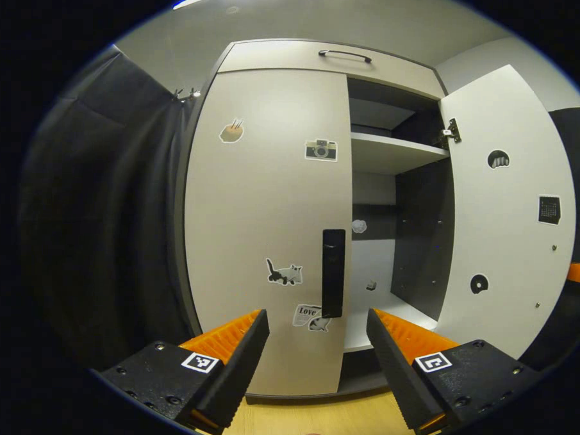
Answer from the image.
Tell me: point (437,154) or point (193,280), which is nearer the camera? Depth-wise, of point (437,154) and point (193,280), the nearer is point (193,280).
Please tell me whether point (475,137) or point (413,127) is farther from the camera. Seen from the camera, of point (475,137) and point (413,127) the further one is point (413,127).
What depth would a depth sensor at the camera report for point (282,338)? The scene depth at point (282,338) is 11.0 inches.
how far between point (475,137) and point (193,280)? Straight-line distance, point (475,137) to point (193,280): 22.0 inches.
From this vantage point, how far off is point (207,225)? The distance from the camera to point (207,225) is 10.9 inches.
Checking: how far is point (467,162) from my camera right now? Along the camera's viewing axis, point (467,162) is 10.5 inches out.
